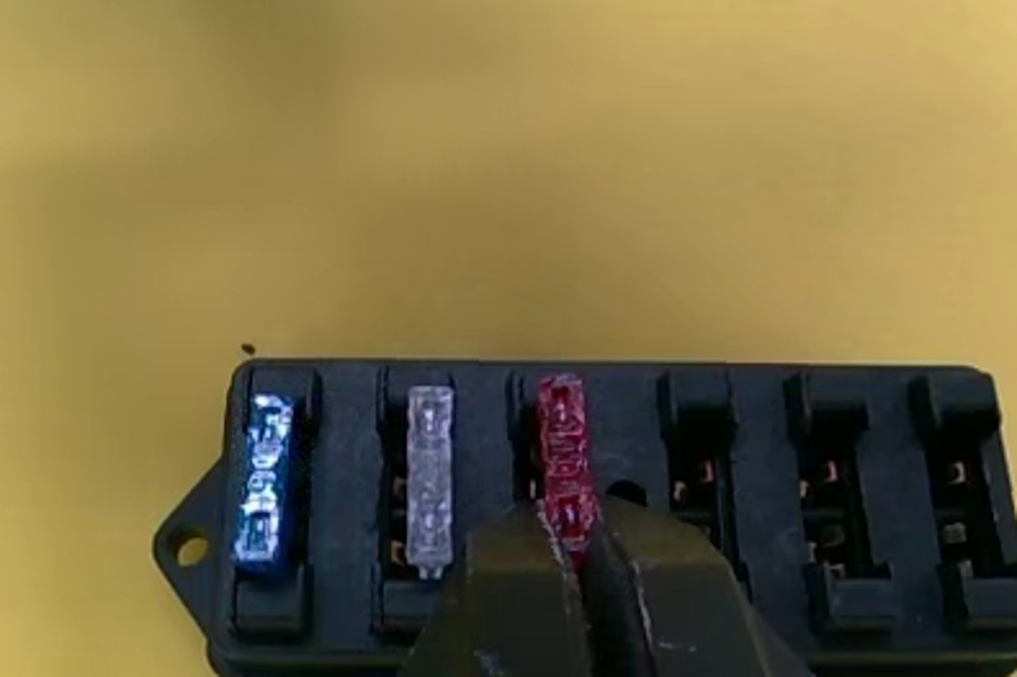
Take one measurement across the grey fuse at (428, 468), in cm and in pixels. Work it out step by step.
Actual size: about 2.2 cm
Edges: (428, 387), (428, 577)
Size in the image = 577 - 387 = 190 px
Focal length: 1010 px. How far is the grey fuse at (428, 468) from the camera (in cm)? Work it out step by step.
Depth = focal length * actual size / size in the image = 1010 * 2.2 / 190 = 11.7 cm
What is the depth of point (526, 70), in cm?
16.4
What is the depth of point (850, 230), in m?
0.156
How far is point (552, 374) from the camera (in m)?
0.123
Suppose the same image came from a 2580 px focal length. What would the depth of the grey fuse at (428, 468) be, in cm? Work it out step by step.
Depth = focal length * actual size / size in the image = 2580 * 2.2 / 190 = 29.9 cm
